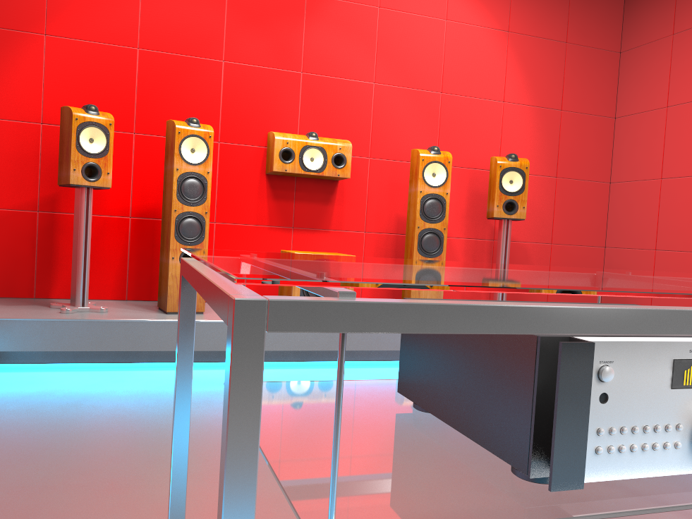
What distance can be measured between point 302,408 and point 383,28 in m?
3.76

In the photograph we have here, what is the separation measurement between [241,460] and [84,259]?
3.06 metres

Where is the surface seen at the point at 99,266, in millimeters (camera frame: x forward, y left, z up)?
(3702, 1460, -40)

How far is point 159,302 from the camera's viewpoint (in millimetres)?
3458

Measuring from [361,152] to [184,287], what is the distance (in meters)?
3.34

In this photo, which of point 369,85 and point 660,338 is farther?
point 369,85

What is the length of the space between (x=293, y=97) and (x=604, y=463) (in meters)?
3.66

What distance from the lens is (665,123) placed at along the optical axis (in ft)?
14.3

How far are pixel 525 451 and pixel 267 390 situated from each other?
17.7 inches

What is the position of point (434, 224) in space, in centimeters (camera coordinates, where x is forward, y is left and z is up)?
(380, -54, 21)

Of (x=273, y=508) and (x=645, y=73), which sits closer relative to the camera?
(x=273, y=508)

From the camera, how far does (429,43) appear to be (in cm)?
430

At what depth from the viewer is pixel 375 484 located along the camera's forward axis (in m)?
0.62

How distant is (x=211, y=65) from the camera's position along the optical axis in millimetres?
3842

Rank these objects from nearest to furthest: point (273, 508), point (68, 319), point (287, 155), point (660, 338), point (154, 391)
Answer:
point (660, 338), point (273, 508), point (154, 391), point (68, 319), point (287, 155)

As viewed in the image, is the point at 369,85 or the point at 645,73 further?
the point at 645,73

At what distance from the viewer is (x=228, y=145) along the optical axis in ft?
12.8

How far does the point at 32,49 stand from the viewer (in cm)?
353

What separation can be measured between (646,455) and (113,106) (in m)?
3.64

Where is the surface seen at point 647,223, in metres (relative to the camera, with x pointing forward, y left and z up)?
(4.48, -2.16, 0.26)

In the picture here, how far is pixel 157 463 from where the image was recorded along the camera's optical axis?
189cm

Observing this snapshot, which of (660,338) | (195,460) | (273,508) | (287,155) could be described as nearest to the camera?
(660,338)

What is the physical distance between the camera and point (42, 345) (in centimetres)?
291
